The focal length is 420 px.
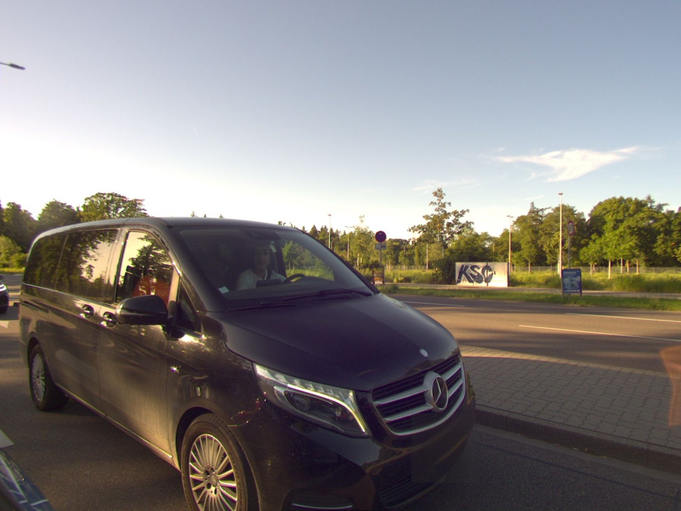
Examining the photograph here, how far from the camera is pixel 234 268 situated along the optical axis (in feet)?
14.1

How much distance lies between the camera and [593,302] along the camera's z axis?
14842 mm

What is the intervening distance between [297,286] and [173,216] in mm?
1452

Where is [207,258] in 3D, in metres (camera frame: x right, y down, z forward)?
(-1.55, 0.03, 4.91)

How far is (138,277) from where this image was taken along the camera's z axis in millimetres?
3562

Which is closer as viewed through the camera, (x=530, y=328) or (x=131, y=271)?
(x=131, y=271)

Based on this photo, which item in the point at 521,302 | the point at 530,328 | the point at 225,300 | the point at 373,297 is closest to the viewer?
the point at 373,297

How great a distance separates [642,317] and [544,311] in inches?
95.2

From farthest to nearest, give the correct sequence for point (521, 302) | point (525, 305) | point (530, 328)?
point (521, 302) > point (525, 305) > point (530, 328)

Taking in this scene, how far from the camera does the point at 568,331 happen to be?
28.4ft

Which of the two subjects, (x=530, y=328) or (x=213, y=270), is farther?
(x=530, y=328)

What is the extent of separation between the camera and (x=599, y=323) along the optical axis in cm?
983

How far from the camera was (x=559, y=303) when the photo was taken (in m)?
15.4

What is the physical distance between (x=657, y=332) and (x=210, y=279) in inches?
351

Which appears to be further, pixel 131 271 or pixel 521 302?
pixel 521 302

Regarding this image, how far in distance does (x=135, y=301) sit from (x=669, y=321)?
1158 cm

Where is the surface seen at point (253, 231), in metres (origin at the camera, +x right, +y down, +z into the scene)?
(-0.74, -0.20, 3.64)

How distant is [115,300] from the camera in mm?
3407

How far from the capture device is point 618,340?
7.58m

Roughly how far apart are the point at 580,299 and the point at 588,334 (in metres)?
8.10

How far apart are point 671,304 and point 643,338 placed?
324 inches

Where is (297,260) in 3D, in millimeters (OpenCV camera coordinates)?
(-373, 41, 3671)

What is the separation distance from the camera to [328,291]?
3.19 metres
